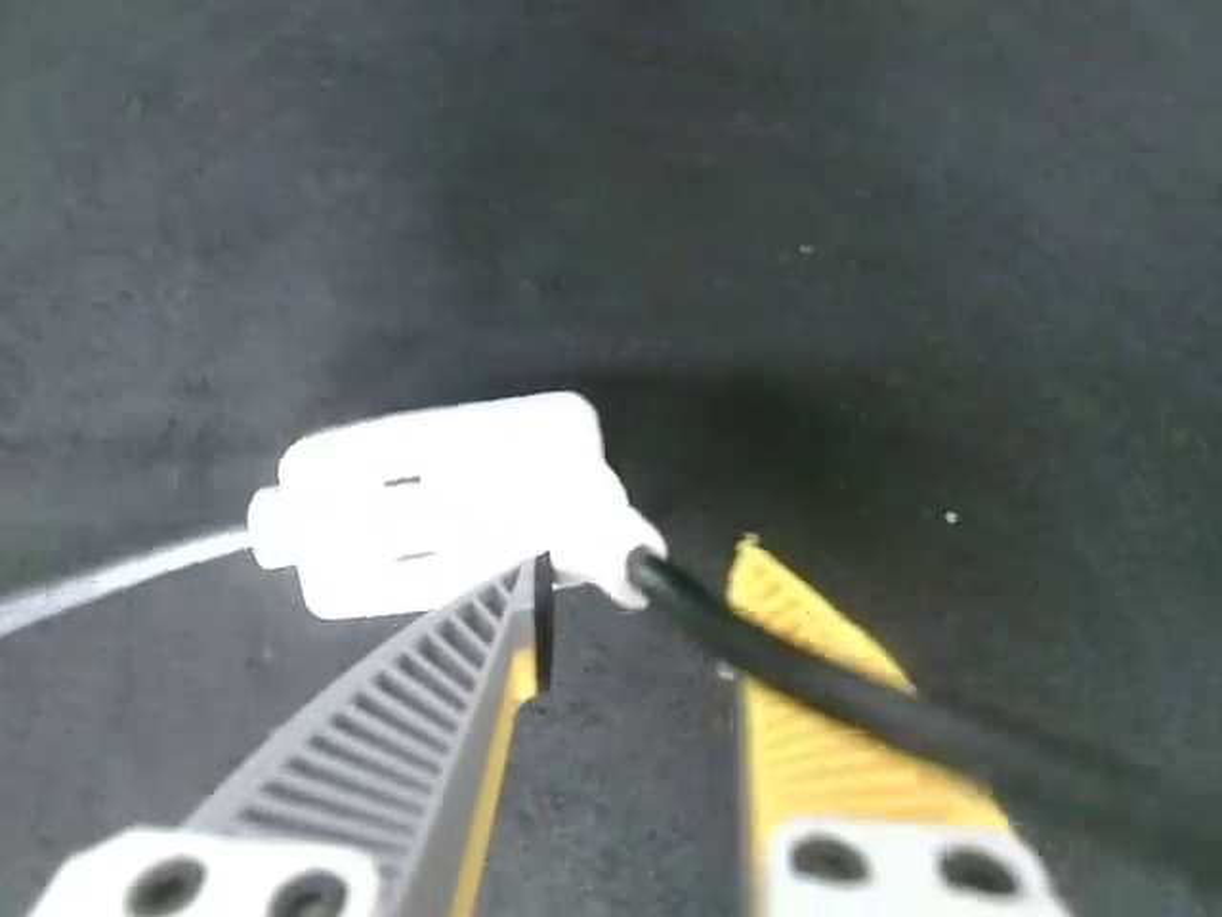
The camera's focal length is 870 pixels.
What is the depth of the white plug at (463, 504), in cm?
13.8
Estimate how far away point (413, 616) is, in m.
0.165
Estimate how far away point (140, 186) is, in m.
0.155
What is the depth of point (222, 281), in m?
0.157
